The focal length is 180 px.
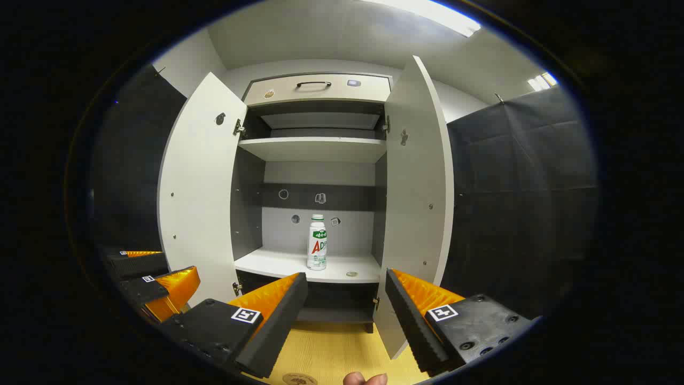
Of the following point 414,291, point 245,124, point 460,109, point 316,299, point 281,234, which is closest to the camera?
point 414,291

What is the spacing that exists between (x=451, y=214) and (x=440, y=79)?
2468 mm

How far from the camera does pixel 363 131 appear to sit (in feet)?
2.47

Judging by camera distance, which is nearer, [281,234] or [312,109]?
[312,109]

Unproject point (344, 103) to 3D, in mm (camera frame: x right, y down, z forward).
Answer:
(6, -337, 473)

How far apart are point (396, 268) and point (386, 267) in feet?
0.25

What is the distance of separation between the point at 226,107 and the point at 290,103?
0.690 ft

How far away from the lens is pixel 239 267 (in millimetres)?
425

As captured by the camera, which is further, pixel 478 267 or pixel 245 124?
pixel 478 267

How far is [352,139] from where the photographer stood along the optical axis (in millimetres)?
474

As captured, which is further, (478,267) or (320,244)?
(478,267)

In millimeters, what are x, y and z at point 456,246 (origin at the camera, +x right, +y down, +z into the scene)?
(762, 382, 931)

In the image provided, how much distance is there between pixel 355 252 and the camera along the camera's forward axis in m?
0.74

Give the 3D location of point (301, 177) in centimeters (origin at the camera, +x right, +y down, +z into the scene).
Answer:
(-18.5, -9.7, 73.3)

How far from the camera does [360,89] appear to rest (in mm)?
452

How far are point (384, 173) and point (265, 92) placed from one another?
1.732 ft

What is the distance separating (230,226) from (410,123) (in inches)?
22.59

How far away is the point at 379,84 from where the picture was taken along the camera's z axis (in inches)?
18.03

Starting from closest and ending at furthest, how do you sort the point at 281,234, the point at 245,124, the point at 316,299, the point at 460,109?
the point at 245,124, the point at 316,299, the point at 281,234, the point at 460,109

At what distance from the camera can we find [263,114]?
1.685ft

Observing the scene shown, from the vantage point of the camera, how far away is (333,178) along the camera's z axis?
745 millimetres

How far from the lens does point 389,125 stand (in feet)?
1.42

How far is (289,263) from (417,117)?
23.62 inches
